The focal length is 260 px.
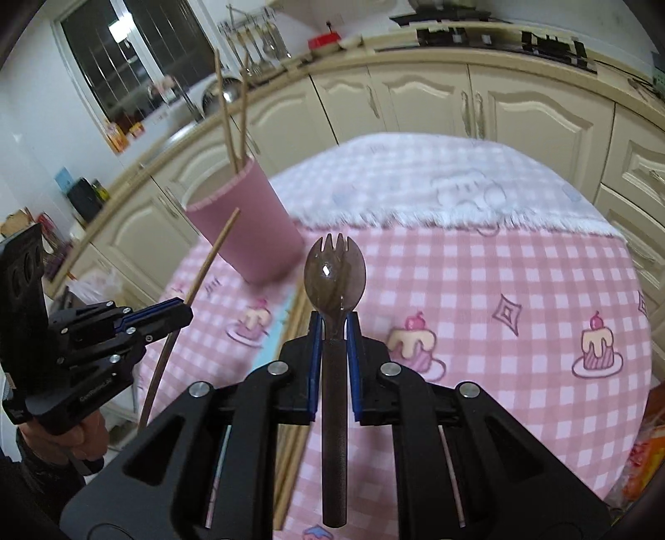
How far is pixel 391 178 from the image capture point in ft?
0.962

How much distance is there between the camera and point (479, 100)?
521 mm

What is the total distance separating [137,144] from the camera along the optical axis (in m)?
1.109

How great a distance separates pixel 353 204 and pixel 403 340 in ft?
0.540

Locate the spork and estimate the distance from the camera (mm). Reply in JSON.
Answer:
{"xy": [334, 273], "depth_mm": 134}

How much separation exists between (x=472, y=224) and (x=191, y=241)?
3.885 ft

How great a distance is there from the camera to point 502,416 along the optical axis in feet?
0.169

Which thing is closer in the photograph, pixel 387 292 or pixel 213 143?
pixel 387 292

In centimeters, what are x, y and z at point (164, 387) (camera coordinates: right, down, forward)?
(-18.6, 14.4, 20.7)

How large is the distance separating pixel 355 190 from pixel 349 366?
0.807ft

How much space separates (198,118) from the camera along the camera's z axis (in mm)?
1165

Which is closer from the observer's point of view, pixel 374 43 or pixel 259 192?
pixel 259 192

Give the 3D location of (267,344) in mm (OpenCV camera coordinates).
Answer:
(-57, 76, 204)

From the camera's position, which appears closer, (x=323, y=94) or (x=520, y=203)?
(x=520, y=203)

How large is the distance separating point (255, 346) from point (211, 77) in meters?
1.739

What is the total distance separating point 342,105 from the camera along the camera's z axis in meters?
1.017

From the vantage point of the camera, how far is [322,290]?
5.14 inches

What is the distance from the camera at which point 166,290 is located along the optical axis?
318mm

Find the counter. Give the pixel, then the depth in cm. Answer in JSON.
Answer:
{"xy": [419, 57], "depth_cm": 55.2}
